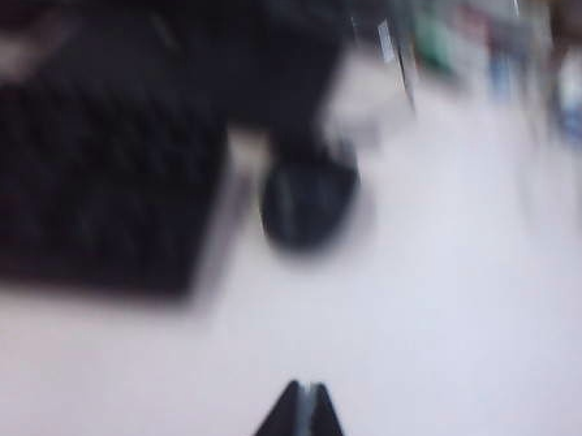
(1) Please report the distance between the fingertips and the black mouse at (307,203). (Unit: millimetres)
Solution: Approximately 262mm.
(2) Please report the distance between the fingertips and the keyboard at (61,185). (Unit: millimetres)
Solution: Approximately 267mm.
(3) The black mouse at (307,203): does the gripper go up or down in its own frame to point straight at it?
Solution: Down.
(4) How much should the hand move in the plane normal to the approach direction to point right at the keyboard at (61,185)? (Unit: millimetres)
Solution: 153mm left, 88mm down.
